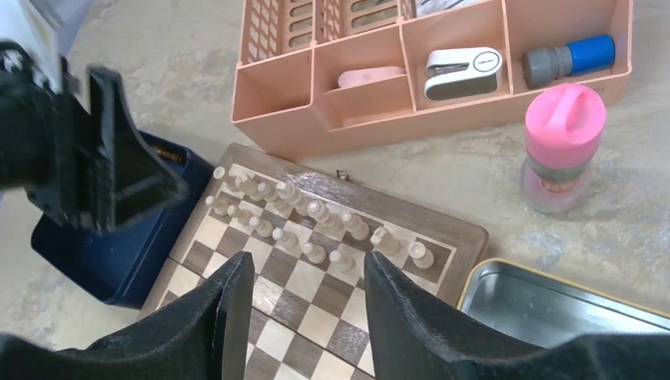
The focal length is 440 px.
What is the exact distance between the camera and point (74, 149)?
0.242 metres

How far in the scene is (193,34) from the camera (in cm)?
62.0

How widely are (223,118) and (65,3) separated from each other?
318mm

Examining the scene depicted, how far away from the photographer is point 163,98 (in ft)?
1.943

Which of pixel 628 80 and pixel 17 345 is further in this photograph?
pixel 628 80

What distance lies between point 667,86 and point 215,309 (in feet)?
1.363

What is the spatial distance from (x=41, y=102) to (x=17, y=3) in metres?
0.051

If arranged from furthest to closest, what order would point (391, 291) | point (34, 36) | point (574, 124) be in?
point (574, 124) > point (34, 36) > point (391, 291)

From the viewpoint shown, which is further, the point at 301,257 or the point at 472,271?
the point at 301,257

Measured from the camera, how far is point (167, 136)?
1.840 ft

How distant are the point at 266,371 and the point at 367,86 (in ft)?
0.881

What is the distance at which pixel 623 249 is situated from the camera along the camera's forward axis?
0.332m

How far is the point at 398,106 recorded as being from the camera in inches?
16.64

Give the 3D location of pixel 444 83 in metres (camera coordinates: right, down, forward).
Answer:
(0.093, -0.090, 0.381)

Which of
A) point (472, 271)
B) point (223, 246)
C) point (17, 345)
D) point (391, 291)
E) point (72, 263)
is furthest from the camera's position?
point (72, 263)

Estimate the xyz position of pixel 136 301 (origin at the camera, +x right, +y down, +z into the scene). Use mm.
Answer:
(-208, 117, 437)

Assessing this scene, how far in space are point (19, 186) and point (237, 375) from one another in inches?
8.01

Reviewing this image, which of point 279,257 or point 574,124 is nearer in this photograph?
point 574,124

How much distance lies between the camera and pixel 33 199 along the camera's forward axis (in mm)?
269

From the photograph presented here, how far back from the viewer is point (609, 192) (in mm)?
350

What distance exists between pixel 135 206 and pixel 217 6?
16.90 inches

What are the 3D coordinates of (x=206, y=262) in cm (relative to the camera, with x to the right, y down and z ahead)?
(-13.2, 7.4, 43.3)

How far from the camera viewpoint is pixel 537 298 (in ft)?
1.074
